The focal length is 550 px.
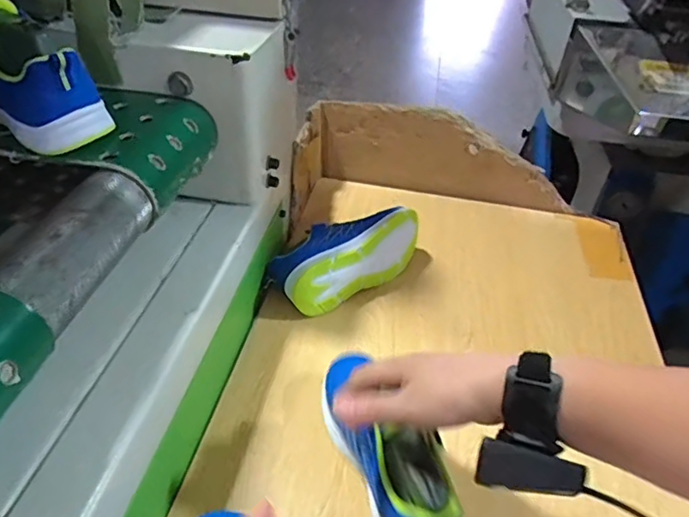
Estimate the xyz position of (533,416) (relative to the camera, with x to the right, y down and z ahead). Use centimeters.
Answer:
(12.7, 10.6, 36.9)

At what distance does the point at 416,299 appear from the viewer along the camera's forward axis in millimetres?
694

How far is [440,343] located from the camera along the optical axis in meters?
0.636

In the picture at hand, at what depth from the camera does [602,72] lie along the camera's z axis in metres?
0.869

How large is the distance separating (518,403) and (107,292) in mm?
351

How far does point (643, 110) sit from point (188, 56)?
70.2 centimetres

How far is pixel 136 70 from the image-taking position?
52.6 centimetres

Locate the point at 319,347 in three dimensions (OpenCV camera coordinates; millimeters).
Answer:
(-29, 101, 624)

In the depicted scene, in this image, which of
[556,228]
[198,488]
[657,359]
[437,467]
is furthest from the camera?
[556,228]

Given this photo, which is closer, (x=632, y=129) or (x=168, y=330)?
(x=168, y=330)

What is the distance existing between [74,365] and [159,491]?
0.419 ft

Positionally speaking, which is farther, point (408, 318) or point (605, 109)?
point (605, 109)

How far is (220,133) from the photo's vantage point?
55.9cm

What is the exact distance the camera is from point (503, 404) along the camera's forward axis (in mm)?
380

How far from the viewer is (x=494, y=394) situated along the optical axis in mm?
382

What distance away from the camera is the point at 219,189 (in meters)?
0.600

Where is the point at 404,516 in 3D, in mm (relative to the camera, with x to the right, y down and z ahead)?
(46, 195, 415)

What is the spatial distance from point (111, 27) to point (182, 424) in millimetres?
375

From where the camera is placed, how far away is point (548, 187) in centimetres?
85.0

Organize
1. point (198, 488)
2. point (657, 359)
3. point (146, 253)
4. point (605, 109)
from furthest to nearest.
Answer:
1. point (605, 109)
2. point (657, 359)
3. point (146, 253)
4. point (198, 488)

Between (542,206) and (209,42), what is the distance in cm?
56.9

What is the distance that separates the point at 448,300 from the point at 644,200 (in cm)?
68.2

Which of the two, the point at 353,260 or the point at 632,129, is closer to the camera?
the point at 353,260
